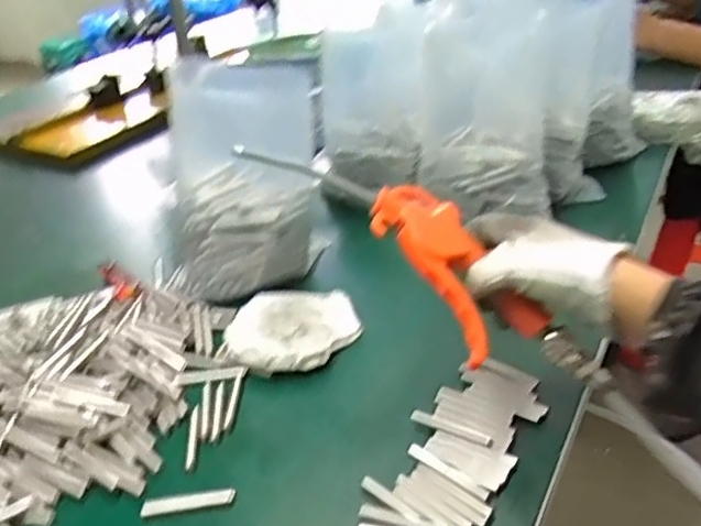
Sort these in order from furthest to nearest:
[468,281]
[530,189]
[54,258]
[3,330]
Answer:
1. [54,258]
2. [530,189]
3. [3,330]
4. [468,281]

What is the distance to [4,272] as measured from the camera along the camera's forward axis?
1106mm

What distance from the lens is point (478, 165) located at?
26.82 inches

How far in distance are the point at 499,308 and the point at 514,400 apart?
0.084 meters

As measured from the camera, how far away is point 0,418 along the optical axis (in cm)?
48.5

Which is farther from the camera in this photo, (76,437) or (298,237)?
(298,237)

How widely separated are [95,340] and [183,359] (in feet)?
0.245

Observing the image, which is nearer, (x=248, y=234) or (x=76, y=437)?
(x=76, y=437)

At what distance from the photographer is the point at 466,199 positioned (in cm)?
65.7

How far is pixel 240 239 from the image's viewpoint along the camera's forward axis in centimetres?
61.0

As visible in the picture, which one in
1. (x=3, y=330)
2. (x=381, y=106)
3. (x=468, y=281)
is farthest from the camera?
(x=381, y=106)

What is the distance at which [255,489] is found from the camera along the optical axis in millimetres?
441

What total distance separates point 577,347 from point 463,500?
0.397 feet

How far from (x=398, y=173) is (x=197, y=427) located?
376 mm

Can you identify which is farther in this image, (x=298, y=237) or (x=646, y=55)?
(x=646, y=55)

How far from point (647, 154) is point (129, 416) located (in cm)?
72.8

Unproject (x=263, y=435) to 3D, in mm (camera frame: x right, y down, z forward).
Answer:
(-64, 126, 486)

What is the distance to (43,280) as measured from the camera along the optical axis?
1109 millimetres

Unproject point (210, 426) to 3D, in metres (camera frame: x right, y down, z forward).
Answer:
(-0.103, 0.121, 0.490)

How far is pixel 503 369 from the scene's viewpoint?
1.691ft

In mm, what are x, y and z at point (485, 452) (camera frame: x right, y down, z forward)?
(90, 126, 440)

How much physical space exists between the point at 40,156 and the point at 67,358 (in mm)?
649

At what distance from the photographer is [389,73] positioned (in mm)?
735
